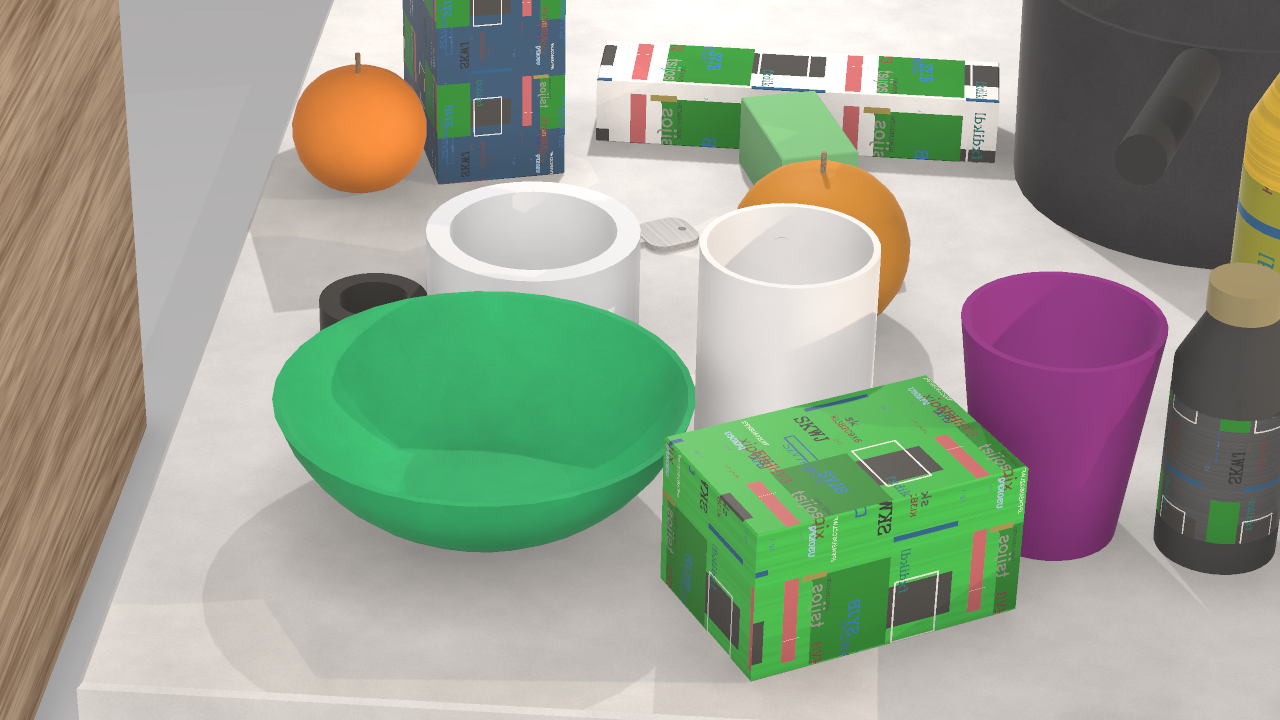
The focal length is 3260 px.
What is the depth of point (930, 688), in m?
1.25
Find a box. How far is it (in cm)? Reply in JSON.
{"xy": [847, 85], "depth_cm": 164.0}
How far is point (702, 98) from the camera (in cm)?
164.3
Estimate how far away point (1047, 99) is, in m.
1.57
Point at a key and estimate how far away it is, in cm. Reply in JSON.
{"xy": [668, 235], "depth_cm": 156.6}
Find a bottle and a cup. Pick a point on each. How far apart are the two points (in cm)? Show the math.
Bottle: at (1224, 430), depth ≈ 129.2 cm
Cup: at (1064, 407), depth ≈ 128.4 cm
Gap across the image ≈ 6.5 cm
Depth gap = 129.2 - 128.4 = 0.8 cm
Straight-line distance = √(gap across the image² + depth gap²) = √(6.5² + 0.8²) = 6.5 cm
